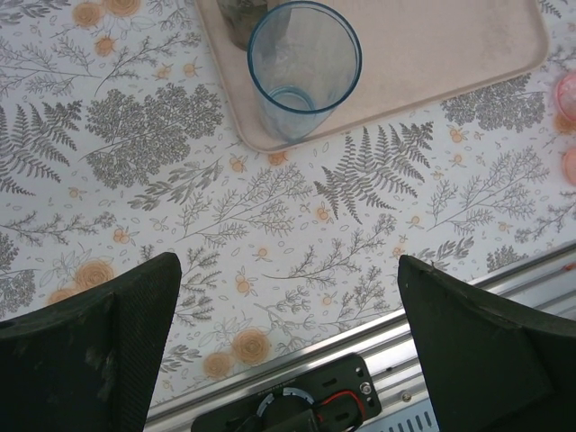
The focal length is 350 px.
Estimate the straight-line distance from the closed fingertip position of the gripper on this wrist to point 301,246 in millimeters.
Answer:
243

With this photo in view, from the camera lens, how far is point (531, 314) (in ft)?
0.270

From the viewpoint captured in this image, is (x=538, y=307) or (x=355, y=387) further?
(x=538, y=307)

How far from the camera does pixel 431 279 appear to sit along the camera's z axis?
0.374 ft

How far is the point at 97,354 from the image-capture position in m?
0.085

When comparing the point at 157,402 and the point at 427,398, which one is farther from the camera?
the point at 427,398

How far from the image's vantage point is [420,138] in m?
0.406

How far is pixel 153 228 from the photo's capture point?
14.89 inches

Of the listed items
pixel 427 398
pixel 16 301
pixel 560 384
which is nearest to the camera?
pixel 560 384

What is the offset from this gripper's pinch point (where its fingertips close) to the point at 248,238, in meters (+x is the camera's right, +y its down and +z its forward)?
(-0.040, 0.005, 0.237)

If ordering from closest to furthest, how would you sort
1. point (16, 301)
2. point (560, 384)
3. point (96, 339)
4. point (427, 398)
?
point (560, 384) → point (96, 339) → point (16, 301) → point (427, 398)

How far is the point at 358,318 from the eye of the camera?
1.293ft

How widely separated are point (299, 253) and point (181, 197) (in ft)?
0.466

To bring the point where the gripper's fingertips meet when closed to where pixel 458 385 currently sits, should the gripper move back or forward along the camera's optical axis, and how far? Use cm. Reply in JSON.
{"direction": "back", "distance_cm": 5.3}

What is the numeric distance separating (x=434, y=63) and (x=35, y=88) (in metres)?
0.443

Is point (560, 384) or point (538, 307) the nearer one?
point (560, 384)

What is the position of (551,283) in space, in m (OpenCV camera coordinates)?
(0.317, 0.079, 0.415)

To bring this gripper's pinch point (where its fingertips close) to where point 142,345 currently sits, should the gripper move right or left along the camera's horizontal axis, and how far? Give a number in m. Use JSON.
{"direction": "left", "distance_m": 0.046}

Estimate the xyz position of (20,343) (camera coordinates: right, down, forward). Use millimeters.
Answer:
(-46, 22, 61)

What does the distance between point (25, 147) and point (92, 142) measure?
0.068m

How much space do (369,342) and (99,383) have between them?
35.3 centimetres

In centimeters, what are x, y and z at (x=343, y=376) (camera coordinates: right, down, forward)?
(6.4, 17.4, 38.2)

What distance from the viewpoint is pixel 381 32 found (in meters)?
0.403

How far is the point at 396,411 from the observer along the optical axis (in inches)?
15.51

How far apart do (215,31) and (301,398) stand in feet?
1.329

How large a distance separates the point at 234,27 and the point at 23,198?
11.06 inches

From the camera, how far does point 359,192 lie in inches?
15.68
